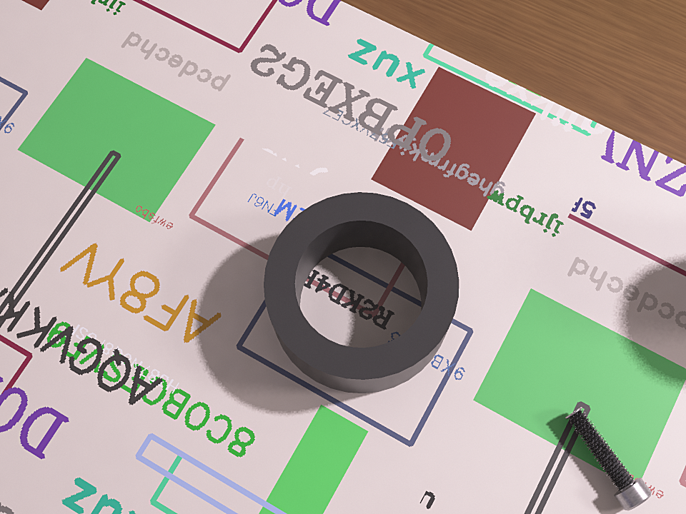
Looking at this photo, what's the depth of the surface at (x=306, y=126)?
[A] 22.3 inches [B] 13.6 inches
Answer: [A] 22.3 inches
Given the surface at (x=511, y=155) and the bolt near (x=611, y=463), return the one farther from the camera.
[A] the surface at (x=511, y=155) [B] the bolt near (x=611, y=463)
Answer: [A] the surface at (x=511, y=155)
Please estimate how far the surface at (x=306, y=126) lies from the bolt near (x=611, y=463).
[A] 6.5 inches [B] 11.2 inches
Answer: [B] 11.2 inches
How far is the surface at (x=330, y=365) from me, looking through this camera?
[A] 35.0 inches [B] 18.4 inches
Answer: [B] 18.4 inches
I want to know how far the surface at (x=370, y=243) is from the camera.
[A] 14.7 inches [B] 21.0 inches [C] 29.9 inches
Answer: [B] 21.0 inches
